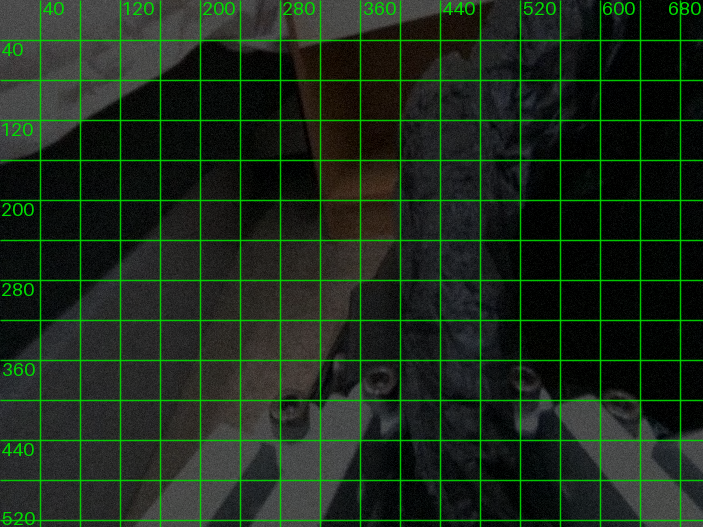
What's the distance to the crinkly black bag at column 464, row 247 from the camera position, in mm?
105 millimeters
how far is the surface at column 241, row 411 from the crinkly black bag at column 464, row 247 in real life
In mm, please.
544 millimeters
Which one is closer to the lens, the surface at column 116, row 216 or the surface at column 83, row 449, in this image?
the surface at column 83, row 449
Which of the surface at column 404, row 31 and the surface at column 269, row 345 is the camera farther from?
the surface at column 404, row 31
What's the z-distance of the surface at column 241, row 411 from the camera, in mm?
601 millimeters
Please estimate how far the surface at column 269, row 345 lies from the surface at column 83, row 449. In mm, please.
280 millimeters
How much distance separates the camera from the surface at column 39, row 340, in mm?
444 millimeters
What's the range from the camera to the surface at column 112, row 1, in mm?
461 millimeters
